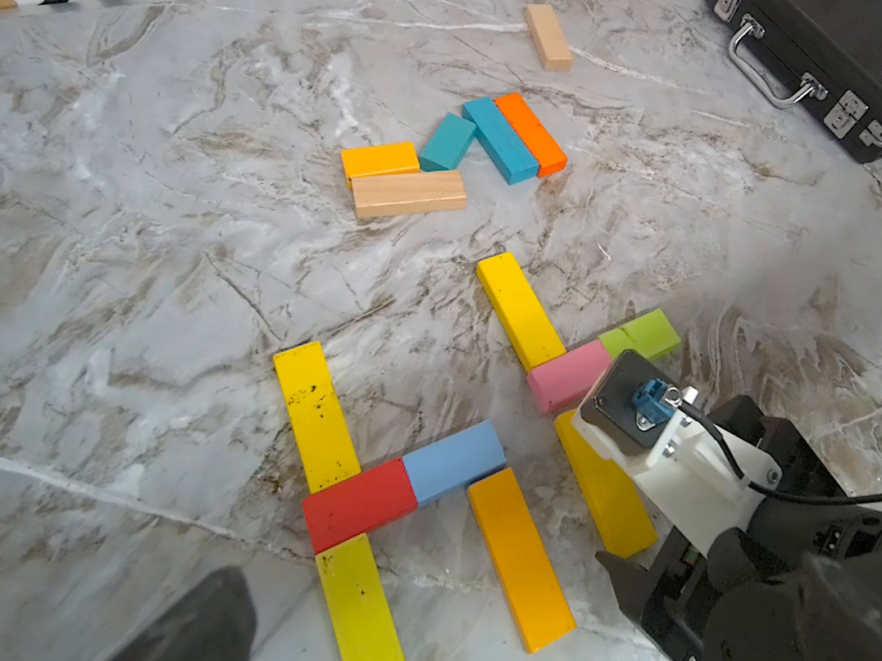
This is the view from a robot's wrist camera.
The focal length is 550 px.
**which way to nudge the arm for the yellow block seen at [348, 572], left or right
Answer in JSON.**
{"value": "left"}

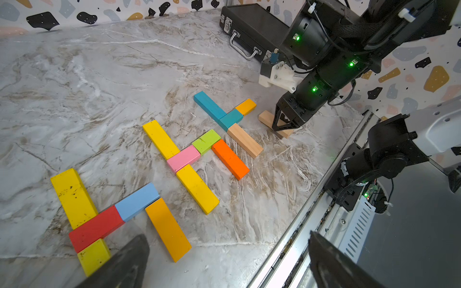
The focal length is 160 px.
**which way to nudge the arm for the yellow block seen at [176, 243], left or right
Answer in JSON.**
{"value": "left"}

